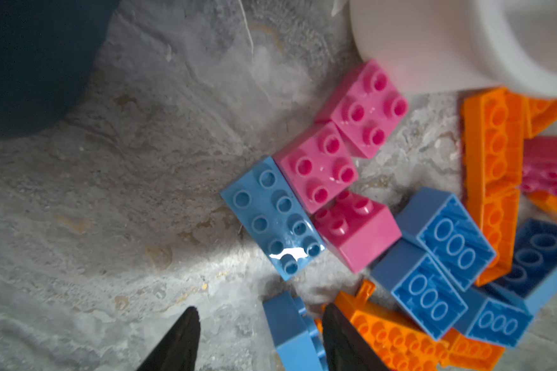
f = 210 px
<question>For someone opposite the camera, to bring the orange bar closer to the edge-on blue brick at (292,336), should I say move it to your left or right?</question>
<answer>right</answer>
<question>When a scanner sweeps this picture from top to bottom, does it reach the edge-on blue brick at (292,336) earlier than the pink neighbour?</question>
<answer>no</answer>
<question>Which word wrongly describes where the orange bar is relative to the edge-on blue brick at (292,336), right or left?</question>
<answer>left</answer>
